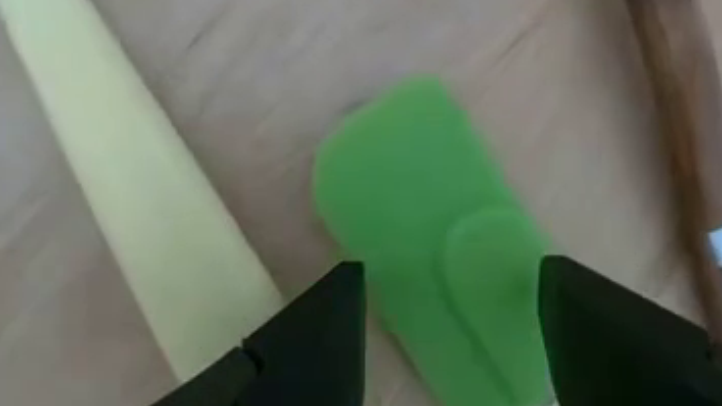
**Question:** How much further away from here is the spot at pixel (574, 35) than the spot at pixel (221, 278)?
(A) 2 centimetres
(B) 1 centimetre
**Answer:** A

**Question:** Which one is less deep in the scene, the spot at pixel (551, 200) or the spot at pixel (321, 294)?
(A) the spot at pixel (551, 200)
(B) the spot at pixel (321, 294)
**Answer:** B

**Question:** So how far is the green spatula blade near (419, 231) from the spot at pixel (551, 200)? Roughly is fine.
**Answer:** 3 centimetres

